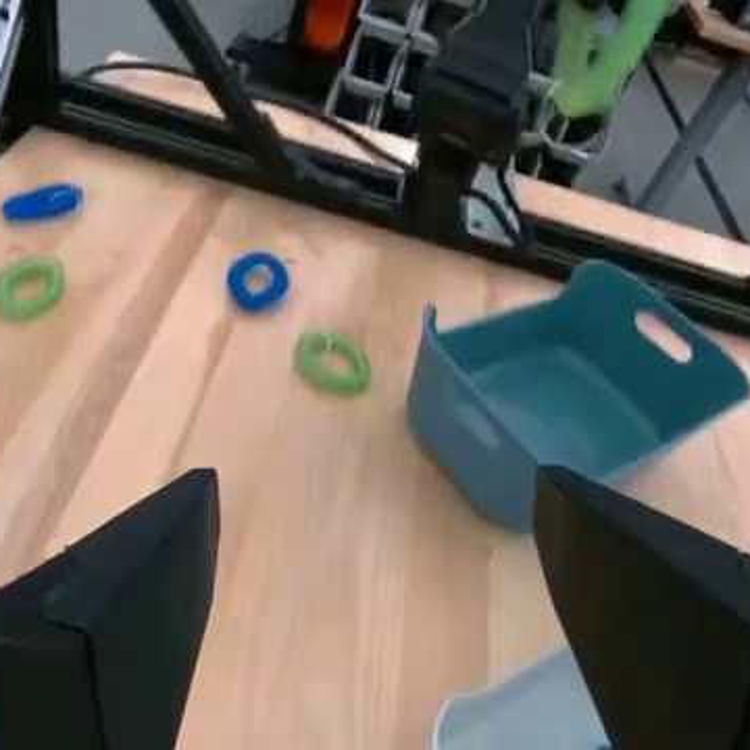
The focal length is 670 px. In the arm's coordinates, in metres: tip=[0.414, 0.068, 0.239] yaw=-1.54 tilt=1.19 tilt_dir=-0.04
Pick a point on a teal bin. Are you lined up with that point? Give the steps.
Teal bin: at (546, 386)
Spot straight below the gripper: below the picture
Gap right in the picture ≈ 0.208 m
Gap up in the picture ≈ 0.288 m
Picture right, in the arm's axes = (cos(yaw), sin(yaw)) = (cos(-1.54), sin(-1.54)) = (0.031, -1.000)
Picture up, in the arm's axes = (-sin(yaw), cos(yaw)) = (1.000, 0.031)
Move = gap right * picture right + gap up * picture up = 0.208 * (0.031, -1.000) + 0.288 * (1.000, 0.031) = (0.294, -0.199) m
Goal = tip + move = (0.414, 0.068) + (0.294, -0.199) = (0.708, -0.131) m
Distance to move = sqrt(0.294^2 + (-0.199)^2) = 0.355 m
Lined up (within 0.02 m)? 0.355 >= 0.02, so no
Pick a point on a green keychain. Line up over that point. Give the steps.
Green keychain: at (348, 384)
Spot straight below the gripper: below the picture
Gap right in the picture ≈ 0.058 m
Gap up in the picture ≈ 0.257 m
Picture right, in the arm's axes = (cos(yaw), sin(yaw)) = (cos(-1.54), sin(-1.54)) = (0.031, -1.000)
Picture up, in the arm's axes = (-sin(yaw), cos(yaw)) = (1.000, 0.031)
Move = gap right * picture right + gap up * picture up = 0.058 * (0.031, -1.000) + 0.257 * (1.000, 0.031) = (0.259, -0.050) m
Goal = tip + move = (0.414, 0.068) + (0.259, -0.050) = (0.673, 0.018) m
Distance to move = sqrt(0.259^2 + (-0.050)^2) = 0.264 m
Lined up before the move (within 0.02 m)? 0.264 >= 0.02, so no
